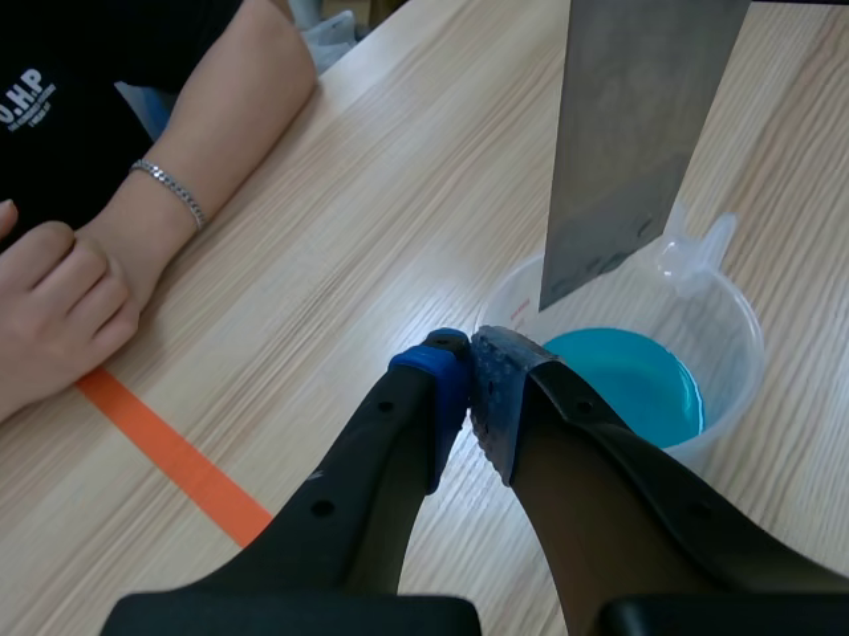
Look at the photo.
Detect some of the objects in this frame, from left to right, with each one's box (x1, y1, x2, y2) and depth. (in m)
orange tape strip: [77, 368, 272, 547], 0.264 m
silver bracelet: [130, 159, 207, 231], 0.378 m
clear plastic measuring cup: [478, 205, 765, 472], 0.202 m

